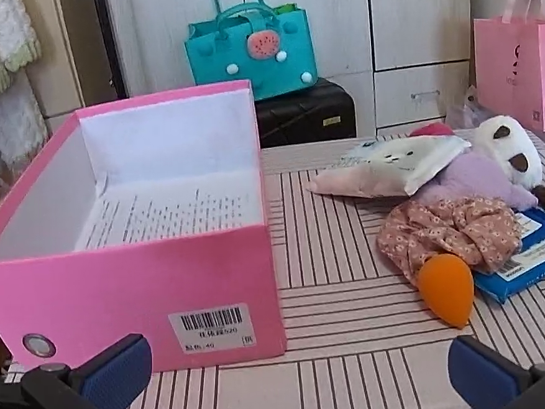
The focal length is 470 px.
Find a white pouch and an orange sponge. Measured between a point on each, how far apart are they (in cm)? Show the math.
White pouch: at (393, 165), depth ≈ 41.1 cm
Orange sponge: at (447, 291), depth ≈ 30.8 cm
Offset across the image ≈ 10.2 cm
Depth offset = 41.1 − 30.8 = 10.3 cm
Straight-line distance = √(offset across the image² + depth offset²) = √(10.2² + 10.3²) = 14.5 cm
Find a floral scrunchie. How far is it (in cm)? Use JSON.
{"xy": [448, 230], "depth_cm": 34.3}
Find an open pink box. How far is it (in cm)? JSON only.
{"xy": [144, 246], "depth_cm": 24.1}
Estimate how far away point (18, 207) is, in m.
0.32
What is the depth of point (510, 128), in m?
0.42
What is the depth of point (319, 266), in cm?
38.5
